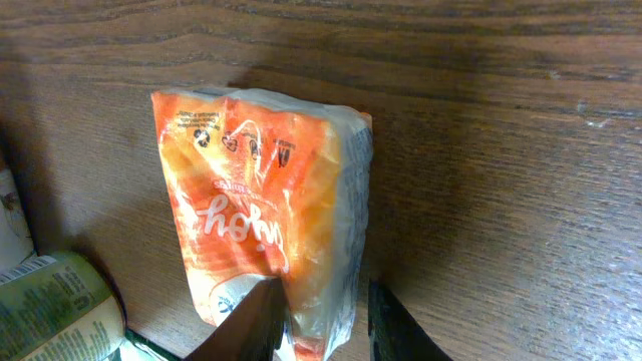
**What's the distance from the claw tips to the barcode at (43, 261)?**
15.8 centimeters

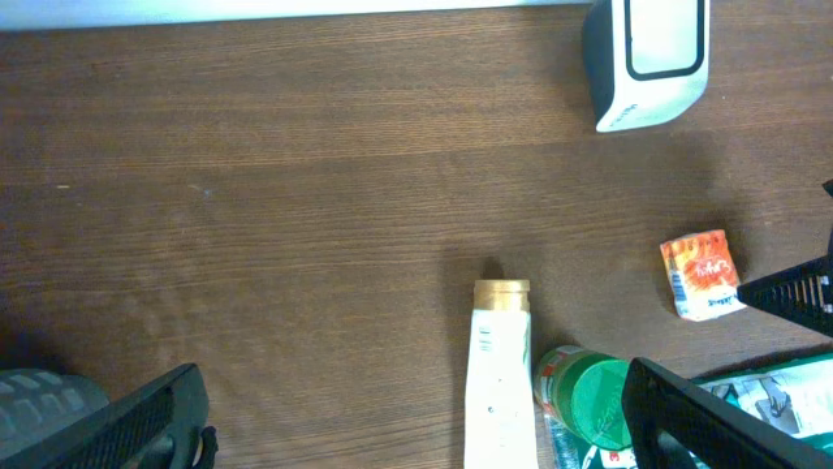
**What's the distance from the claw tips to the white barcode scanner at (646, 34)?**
38.6 centimeters

